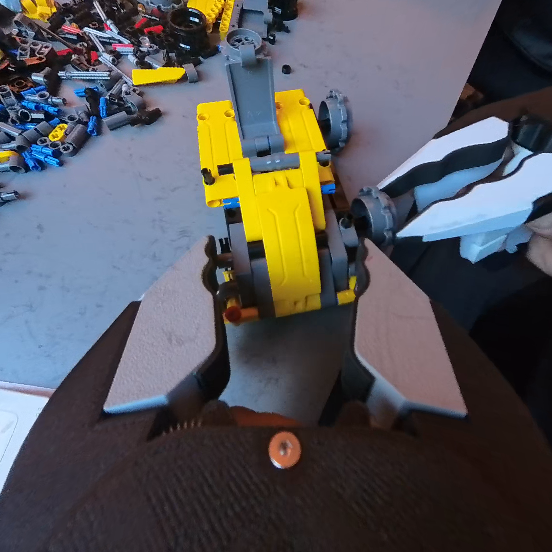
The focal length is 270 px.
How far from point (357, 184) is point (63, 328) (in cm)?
19.9

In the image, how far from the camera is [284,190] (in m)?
0.127

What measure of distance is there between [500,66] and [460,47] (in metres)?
0.631

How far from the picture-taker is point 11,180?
0.172 metres

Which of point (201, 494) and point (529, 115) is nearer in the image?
point (201, 494)

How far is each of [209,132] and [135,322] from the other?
0.401 ft

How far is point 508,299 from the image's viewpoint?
259mm

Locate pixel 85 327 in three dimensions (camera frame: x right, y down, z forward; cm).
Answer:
(-9.9, 2.6, 14.6)

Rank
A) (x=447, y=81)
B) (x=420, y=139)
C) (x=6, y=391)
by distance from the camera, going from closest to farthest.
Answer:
(x=6, y=391)
(x=420, y=139)
(x=447, y=81)

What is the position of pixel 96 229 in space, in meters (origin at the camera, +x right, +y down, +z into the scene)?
(-0.107, -0.029, 0.165)

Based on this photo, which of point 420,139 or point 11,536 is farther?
point 420,139

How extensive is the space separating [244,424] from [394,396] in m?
0.088

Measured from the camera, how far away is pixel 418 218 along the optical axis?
0.140m

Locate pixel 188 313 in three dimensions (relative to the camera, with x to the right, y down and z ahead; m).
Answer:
(-0.027, 0.011, 0.086)

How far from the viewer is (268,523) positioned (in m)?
0.044

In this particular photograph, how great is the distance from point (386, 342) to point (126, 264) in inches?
5.78

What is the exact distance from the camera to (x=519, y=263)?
0.272m

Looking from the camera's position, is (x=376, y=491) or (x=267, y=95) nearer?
(x=376, y=491)

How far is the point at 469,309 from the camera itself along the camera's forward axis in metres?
0.259

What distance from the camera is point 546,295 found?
248mm

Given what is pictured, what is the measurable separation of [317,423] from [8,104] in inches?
11.12

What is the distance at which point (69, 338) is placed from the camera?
0.474 feet

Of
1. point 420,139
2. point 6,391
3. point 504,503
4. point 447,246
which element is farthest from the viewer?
point 447,246
